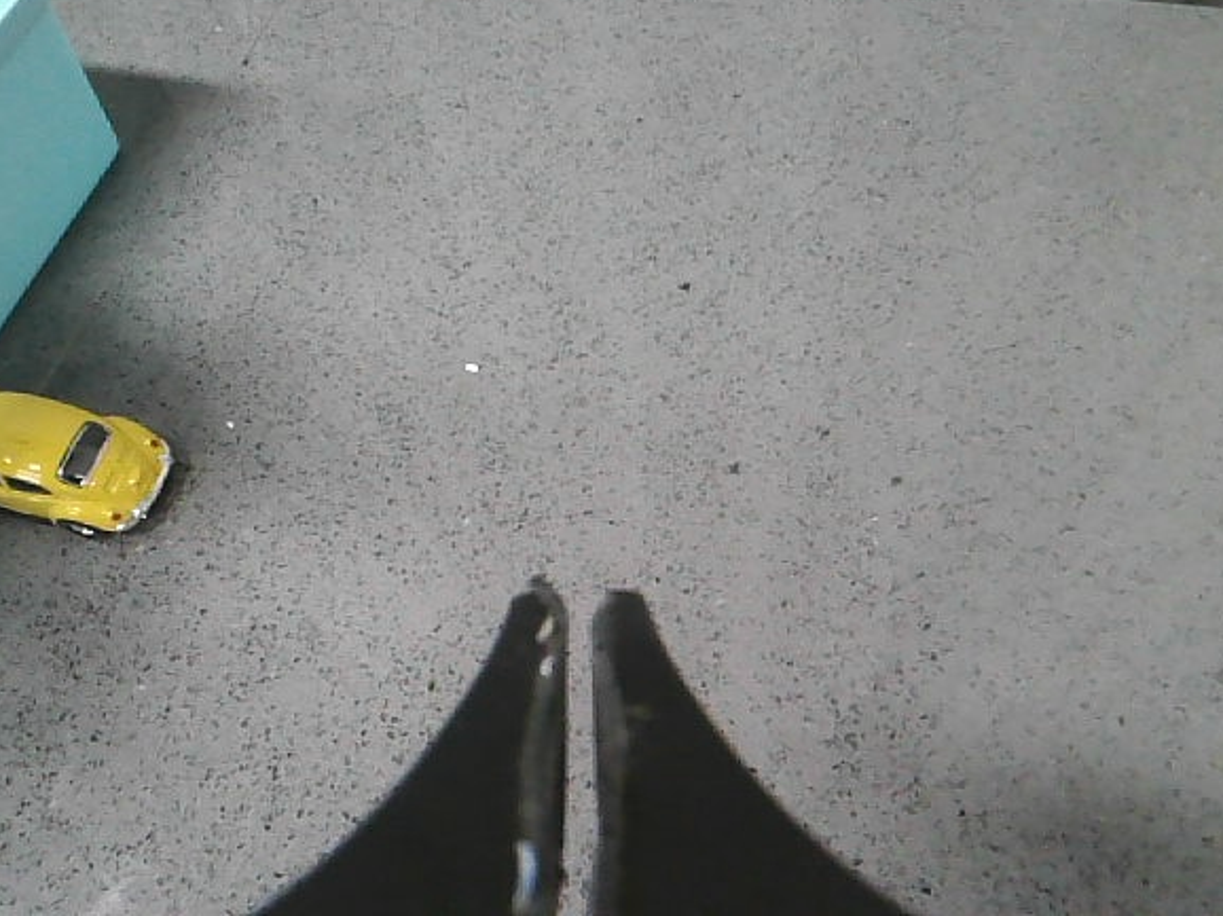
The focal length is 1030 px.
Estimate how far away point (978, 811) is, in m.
0.326
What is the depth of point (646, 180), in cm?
48.8
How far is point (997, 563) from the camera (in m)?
0.369
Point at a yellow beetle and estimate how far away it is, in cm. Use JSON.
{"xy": [58, 462], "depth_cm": 39.8}
